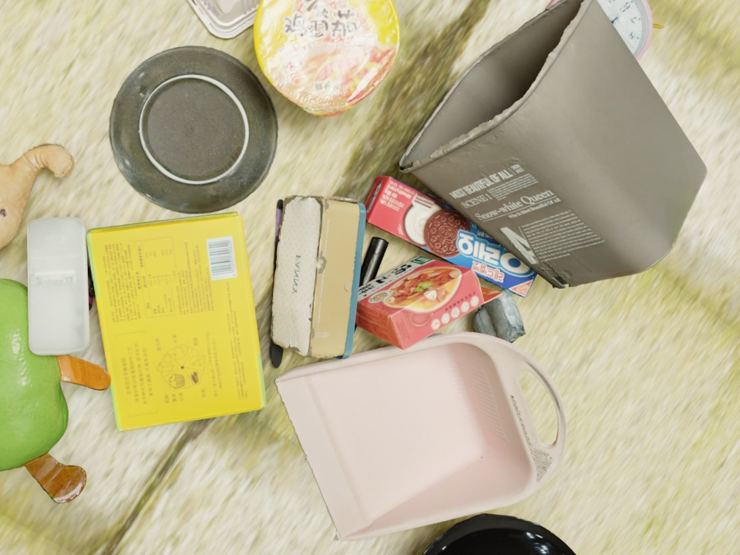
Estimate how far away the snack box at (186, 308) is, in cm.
74.5
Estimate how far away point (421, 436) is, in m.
0.698
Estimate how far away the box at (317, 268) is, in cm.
75.1
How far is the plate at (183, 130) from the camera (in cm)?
75.1
